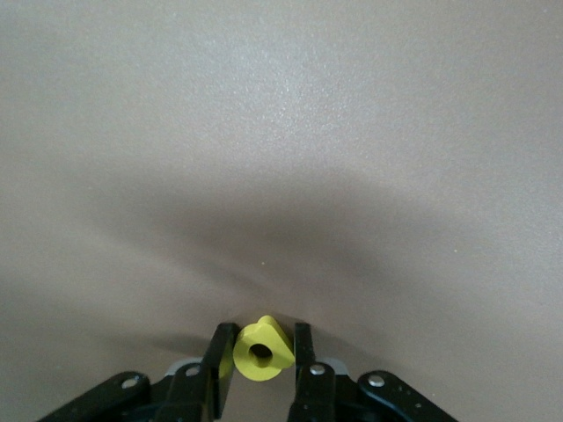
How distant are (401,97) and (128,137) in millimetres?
114

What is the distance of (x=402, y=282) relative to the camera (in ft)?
0.502

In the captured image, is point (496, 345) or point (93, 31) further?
point (496, 345)

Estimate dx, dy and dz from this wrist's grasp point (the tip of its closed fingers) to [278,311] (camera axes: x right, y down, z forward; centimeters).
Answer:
(0.8, -1.8, -0.9)

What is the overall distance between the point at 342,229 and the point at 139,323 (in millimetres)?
102

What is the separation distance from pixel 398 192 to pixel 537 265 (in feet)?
0.236

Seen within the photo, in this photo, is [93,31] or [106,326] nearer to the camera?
[93,31]

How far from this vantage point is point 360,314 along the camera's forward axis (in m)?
0.156

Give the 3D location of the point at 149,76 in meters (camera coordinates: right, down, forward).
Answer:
(-0.054, -0.056, 0.137)

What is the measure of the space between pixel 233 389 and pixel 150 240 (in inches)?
3.20

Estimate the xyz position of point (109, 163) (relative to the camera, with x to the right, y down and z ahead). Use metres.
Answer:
(-0.074, -0.022, 0.143)

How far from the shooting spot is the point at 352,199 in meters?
0.146

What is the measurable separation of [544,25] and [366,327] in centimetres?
14.4

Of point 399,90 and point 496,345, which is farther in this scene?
point 496,345

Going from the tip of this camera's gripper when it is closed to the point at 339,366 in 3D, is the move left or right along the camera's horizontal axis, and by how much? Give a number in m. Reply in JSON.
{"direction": "right", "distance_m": 0.035}

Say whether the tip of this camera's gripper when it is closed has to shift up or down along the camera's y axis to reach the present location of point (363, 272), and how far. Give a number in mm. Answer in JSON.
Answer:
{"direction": "up", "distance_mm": 36}

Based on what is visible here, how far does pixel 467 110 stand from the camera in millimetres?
139

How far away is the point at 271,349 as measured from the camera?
0.149 metres

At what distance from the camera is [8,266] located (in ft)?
0.495

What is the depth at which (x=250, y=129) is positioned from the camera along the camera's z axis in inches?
5.55

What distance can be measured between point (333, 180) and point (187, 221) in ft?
0.214

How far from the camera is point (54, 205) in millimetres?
146

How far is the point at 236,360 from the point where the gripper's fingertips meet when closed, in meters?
0.018

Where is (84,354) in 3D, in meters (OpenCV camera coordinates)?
(-0.094, 0.066, 0.159)

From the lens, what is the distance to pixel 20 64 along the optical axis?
13.6 cm
